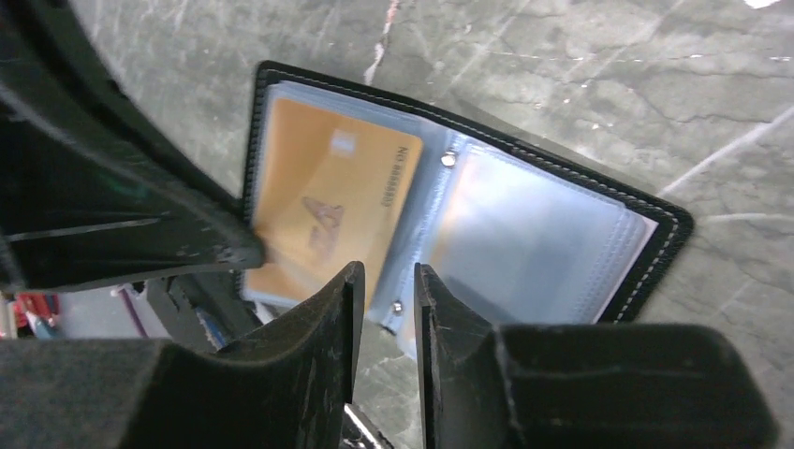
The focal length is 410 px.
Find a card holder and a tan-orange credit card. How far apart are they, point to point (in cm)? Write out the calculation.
Card holder: at (521, 224), depth ≈ 14.0 cm
Tan-orange credit card: at (340, 163), depth ≈ 16.2 cm
Difference in the image plane ≈ 7.1 cm
Depth difference = 16.2 - 14.0 = 2.2 cm
Distance = √(difference in the image plane² + depth difference²) = √(7.1² + 2.2²) = 7.4 cm
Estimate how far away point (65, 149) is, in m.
0.130
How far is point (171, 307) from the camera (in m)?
0.349
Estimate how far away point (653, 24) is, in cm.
11.6
